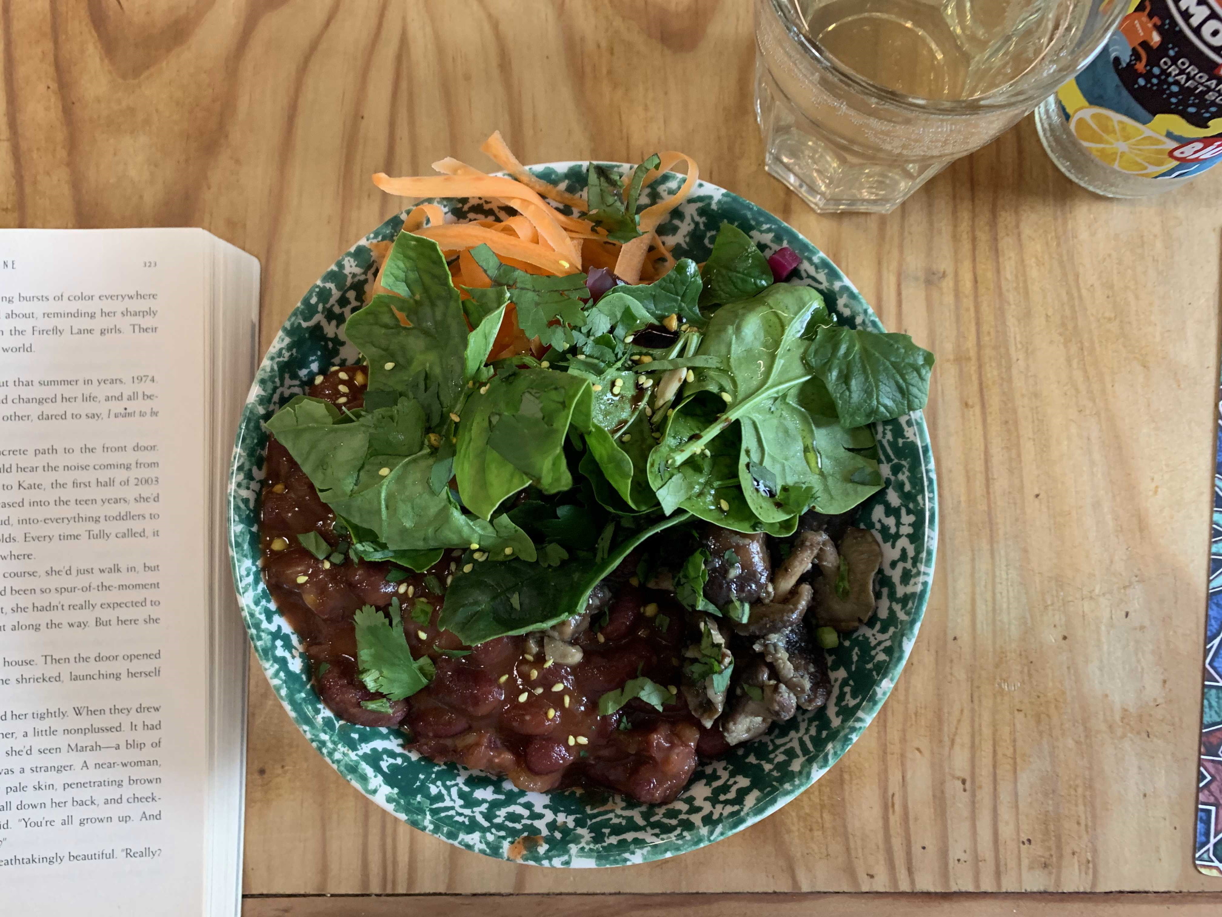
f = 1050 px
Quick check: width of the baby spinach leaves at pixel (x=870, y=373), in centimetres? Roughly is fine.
Looks like 3 centimetres.
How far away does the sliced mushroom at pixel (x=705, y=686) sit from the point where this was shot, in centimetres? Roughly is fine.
About 30 centimetres from the camera.
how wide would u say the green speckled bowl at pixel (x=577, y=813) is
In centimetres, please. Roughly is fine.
About 20 centimetres across.
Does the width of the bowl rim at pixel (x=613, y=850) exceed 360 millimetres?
No.
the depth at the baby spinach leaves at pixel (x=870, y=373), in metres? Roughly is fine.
Approximately 0.30 metres.
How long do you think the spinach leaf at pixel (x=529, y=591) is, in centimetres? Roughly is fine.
Somewhere around 8 centimetres.
